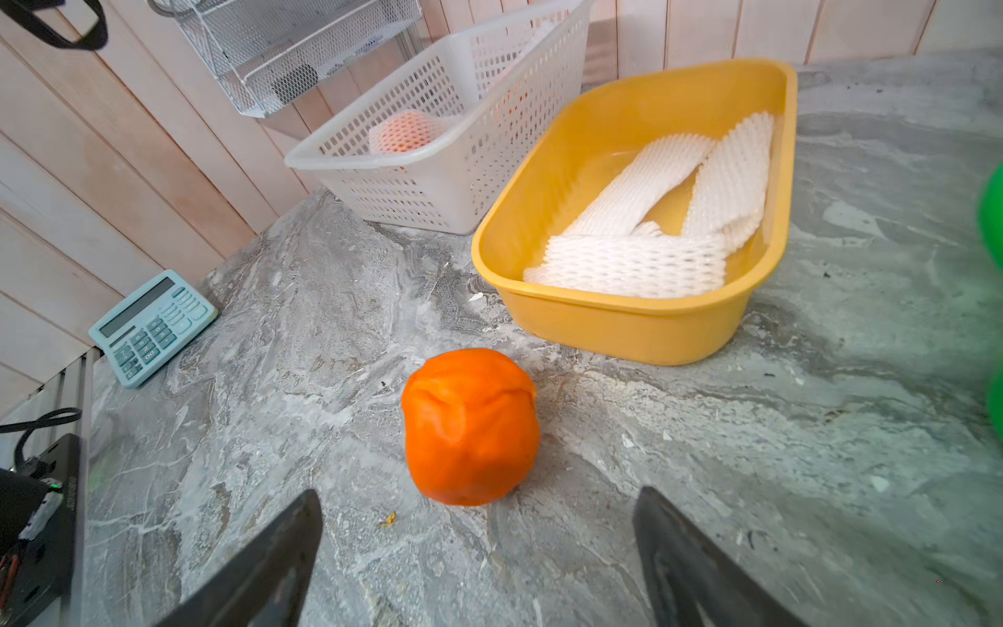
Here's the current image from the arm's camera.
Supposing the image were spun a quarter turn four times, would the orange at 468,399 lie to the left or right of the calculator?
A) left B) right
B) right
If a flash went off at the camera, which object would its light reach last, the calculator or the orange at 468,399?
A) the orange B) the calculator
B) the calculator
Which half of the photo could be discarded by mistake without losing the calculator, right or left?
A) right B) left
A) right
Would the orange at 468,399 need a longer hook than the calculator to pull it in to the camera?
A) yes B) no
B) no
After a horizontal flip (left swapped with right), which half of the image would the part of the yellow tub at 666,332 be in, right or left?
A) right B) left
B) left
